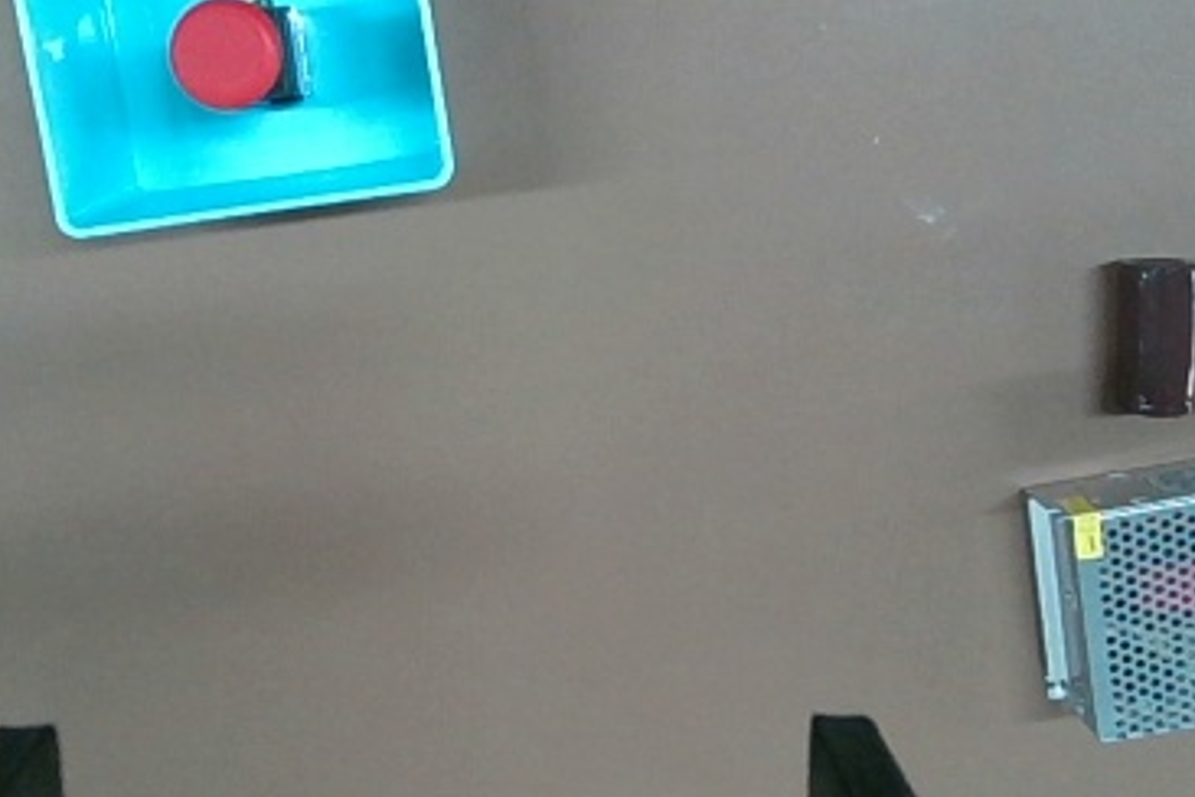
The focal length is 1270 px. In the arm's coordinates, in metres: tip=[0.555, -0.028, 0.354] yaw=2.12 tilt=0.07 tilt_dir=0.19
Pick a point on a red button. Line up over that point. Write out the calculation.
Red button: pixel (226, 44)
Going straight down, the gripper lands at: (520, 286)
Error right in the image ≈ -0.095 m
Error up in the image ≈ 0.099 m
Image right, in the arm's axes = (cos(yaw), sin(yaw)) = (cos(2.12), sin(2.12)) = (-0.522, 0.853)
Image up, in the arm's axes = (-sin(yaw), cos(yaw)) = (-0.853, -0.522)
Move = error right · image right + error up · image up = -0.095 · (-0.522, 0.853) + 0.099 · (-0.853, -0.522) = (-0.035, -0.133) m
Goal = tip + move = (0.555, -0.028) + (-0.035, -0.133) = (0.520, -0.161) m
Length of the move = √((-0.035)² + (-0.133)²) = 0.138 m
Lined up to begin with (within 0.02 m)? 0.138 ≥ 0.02, so no
